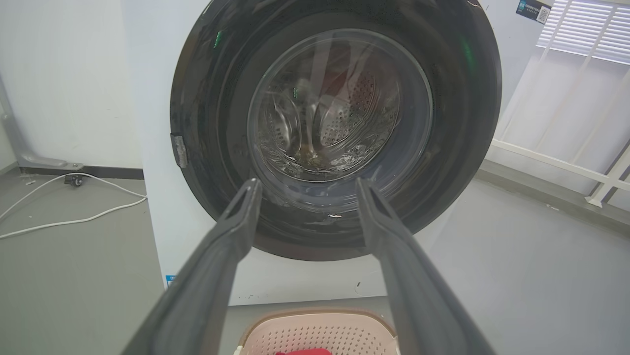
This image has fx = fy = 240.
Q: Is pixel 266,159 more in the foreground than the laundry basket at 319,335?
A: Yes
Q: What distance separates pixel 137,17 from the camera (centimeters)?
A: Roughly 28.4 centimeters from the viewpoint.
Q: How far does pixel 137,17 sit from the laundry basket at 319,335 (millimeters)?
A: I'd say 613 millimeters.
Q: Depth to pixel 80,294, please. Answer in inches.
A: Roughly 21.8 inches.
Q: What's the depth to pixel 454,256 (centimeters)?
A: It's roughly 88.9 centimeters from the lens.
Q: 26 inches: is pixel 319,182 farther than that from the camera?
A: No
